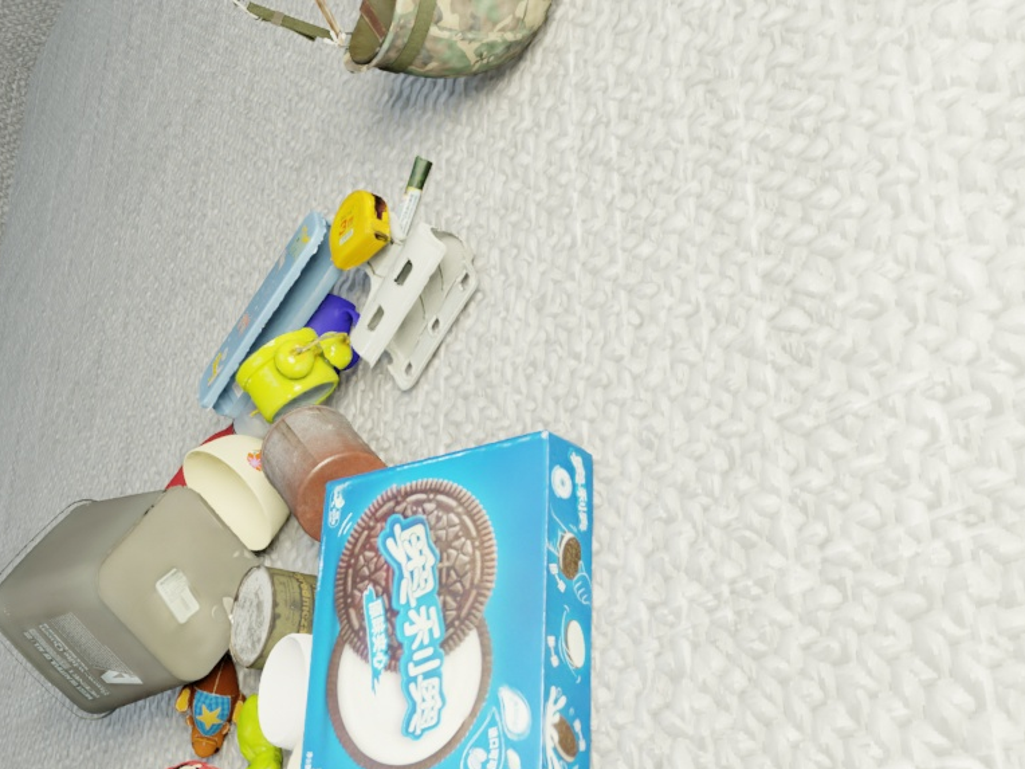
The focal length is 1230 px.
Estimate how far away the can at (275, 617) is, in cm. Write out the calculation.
Opposite edges: (259, 566), (259, 670)
Actual size ≈ 9.1 cm
Size in pixels = 670 - 566 = 104 px
Depth = focal length · actual size / size in pixels = 1230 · 9.1 / 104 = 107.6 cm
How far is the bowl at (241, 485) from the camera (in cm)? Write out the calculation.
Opposite edges: (189, 450), (274, 538)
Actual size ≈ 12.0 cm
Size in pixels = √((274 - 189)² + (538 - 450)²) = 122 px
Depth = focal length · actual size / size in pixels = 1230 · 12.0 / 122 = 121.0 cm
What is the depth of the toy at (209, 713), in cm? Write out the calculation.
Opposite edges: (227, 656), (199, 757)
Actual size ≈ 10.6 cm
Size in pixels = √((227 - 199)² + (757 - 656)²) = 105 px
Depth = focal length · actual size / size in pixels = 1230 · 10.6 / 105 = 124.2 cm
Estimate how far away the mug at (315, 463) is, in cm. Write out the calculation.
Opposite edges: (317, 405), (319, 540)
Actual size ≈ 11.7 cm
Size in pixels = √((319 - 317)² + (540 - 405)²) = 135 px
Depth = focal length · actual size / size in pixels = 1230 · 11.7 / 135 = 106.6 cm
